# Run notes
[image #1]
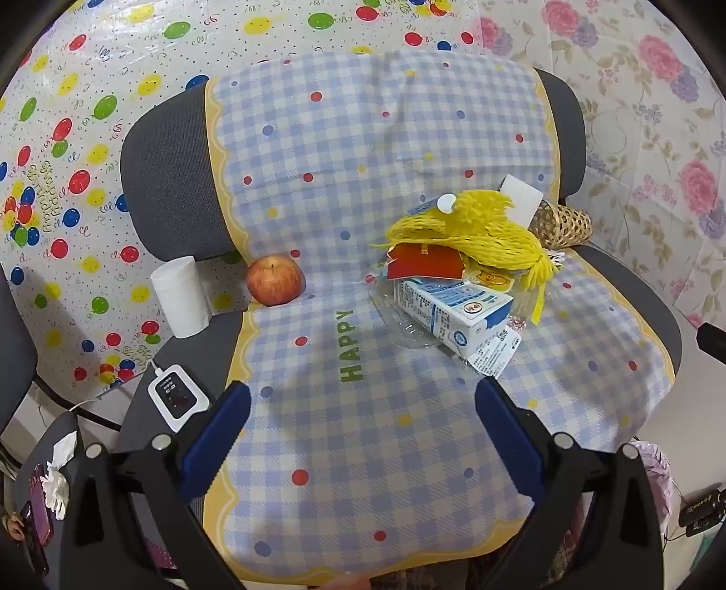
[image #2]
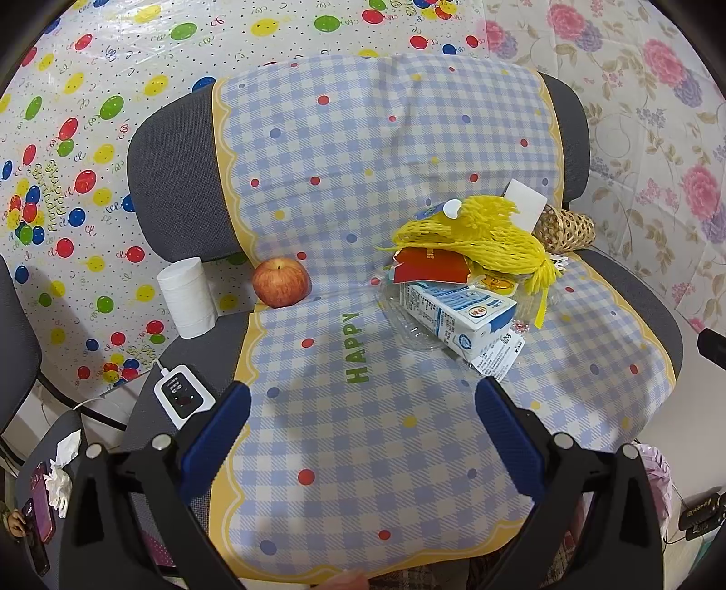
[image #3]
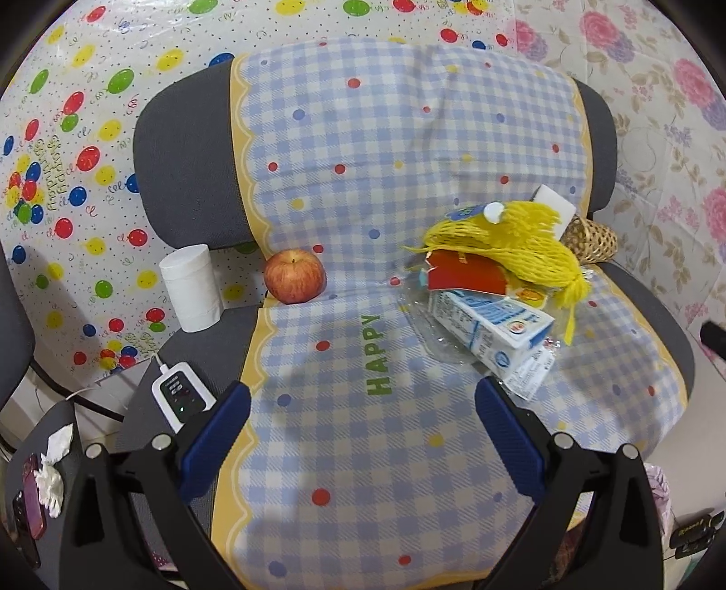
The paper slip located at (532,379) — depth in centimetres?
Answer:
22.9cm
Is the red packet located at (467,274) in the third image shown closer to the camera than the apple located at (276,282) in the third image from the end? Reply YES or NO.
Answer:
YES
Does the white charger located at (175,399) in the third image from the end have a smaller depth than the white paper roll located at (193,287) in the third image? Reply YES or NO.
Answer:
YES
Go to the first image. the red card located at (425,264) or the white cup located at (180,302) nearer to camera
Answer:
the red card
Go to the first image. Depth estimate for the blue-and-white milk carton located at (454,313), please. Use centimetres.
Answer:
22.0cm
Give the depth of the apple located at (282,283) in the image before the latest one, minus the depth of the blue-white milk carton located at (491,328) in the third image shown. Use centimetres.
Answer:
17.6cm
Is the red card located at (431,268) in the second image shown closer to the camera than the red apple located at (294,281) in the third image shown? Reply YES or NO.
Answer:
YES
